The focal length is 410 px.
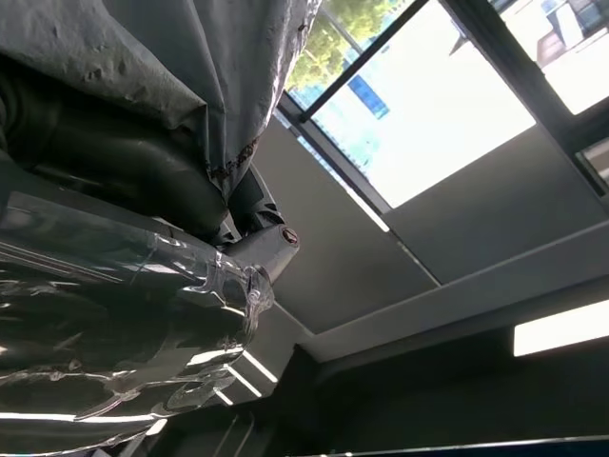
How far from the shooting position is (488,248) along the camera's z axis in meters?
2.578

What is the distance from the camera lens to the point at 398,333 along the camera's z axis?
301.6 cm

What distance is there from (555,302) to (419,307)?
79.9 centimetres

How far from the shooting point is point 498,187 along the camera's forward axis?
7.874ft

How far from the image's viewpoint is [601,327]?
1.578 metres

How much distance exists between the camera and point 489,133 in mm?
2320

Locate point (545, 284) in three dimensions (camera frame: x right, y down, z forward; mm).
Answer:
(1398, 324, 2416)

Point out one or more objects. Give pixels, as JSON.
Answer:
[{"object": "grey parcel", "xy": [171, 58]}]

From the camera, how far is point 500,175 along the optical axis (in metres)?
2.366

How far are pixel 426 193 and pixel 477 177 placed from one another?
0.985 feet

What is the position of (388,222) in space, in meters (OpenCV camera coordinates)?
(0.557, -0.040, 2.753)

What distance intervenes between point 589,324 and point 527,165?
3.285ft

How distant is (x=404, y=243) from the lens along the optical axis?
9.128 feet

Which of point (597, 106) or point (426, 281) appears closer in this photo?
point (597, 106)

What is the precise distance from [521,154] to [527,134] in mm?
111

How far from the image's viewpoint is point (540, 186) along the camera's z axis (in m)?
2.315
